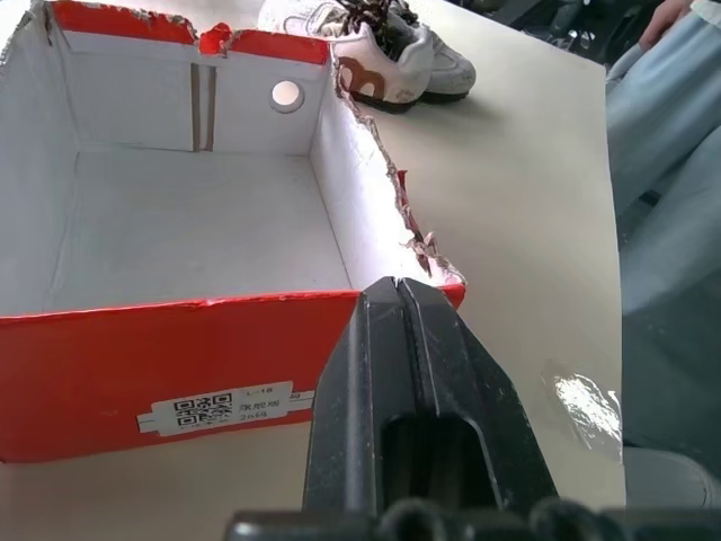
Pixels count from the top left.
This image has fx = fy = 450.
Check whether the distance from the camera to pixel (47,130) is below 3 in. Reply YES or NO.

NO

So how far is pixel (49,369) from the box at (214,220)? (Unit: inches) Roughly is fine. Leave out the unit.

5

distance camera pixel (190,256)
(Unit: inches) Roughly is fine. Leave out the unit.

8

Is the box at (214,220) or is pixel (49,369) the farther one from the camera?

box at (214,220)

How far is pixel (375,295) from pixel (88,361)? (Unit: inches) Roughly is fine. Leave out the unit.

3

